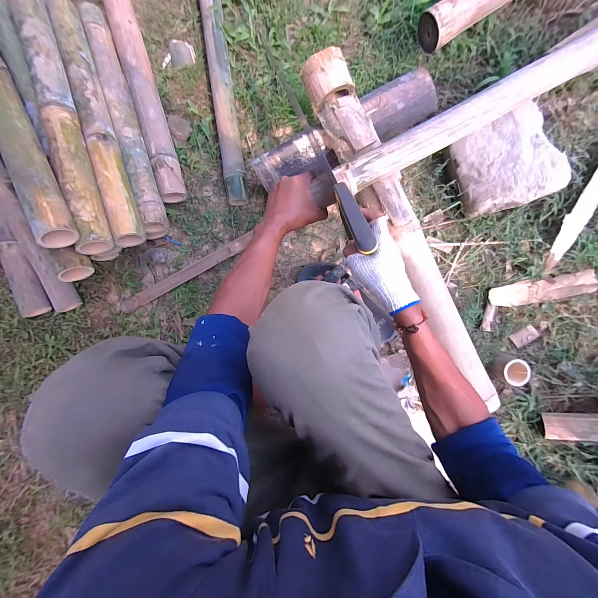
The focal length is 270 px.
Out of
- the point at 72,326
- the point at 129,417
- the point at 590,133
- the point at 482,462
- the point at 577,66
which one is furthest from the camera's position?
the point at 72,326

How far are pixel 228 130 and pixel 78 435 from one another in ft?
2.29

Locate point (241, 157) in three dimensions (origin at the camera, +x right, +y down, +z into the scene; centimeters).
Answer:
(-14.6, -36.8, 69.4)

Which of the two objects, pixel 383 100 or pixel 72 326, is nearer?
pixel 383 100

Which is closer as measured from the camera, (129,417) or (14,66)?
(129,417)

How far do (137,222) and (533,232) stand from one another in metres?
0.87

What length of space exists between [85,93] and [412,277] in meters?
0.81

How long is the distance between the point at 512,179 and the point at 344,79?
0.41m

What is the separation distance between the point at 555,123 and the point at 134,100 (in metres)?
1.00

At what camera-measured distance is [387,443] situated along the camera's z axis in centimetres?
26.2

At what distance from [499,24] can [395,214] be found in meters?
0.56

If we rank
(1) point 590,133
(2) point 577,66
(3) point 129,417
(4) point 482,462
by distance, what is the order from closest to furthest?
(3) point 129,417 → (4) point 482,462 → (2) point 577,66 → (1) point 590,133

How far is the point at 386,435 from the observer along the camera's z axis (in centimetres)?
26.0

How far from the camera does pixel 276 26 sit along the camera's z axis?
2.204 feet

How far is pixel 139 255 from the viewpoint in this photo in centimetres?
76.3

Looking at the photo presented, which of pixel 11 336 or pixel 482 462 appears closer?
pixel 482 462

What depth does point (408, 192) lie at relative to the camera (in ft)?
2.21

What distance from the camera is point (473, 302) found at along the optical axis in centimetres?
64.3

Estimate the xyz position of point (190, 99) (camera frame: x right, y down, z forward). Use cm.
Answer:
(-29.5, -54.9, 73.6)

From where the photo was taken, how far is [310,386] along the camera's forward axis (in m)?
0.22

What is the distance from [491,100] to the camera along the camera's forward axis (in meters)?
0.46

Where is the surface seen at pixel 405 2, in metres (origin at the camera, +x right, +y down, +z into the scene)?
(0.264, -0.730, 0.642)

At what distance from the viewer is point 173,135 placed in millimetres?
711
